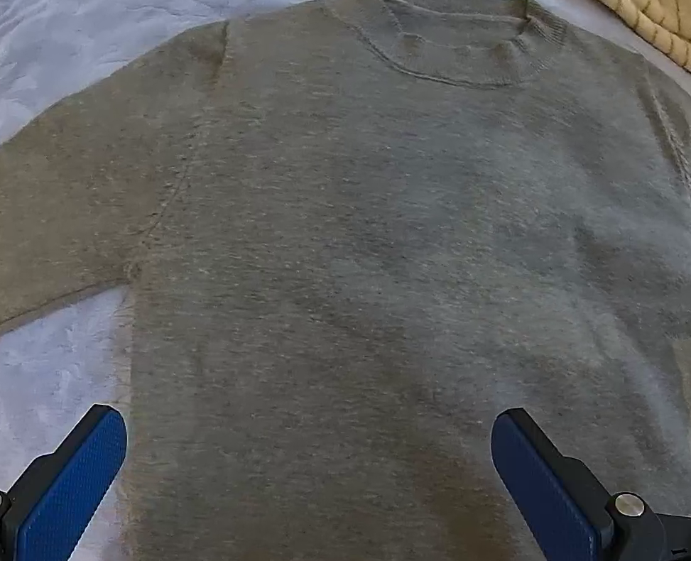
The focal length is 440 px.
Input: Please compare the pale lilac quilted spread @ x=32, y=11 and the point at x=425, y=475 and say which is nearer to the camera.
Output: The point at x=425, y=475.
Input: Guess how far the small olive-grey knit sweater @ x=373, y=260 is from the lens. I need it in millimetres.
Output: 235 mm.
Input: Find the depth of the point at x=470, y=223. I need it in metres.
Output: 0.241 m.
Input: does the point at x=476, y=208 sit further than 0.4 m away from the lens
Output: No.
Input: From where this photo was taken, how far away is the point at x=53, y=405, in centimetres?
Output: 21.5 cm.
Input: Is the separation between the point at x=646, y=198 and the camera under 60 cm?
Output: Yes.
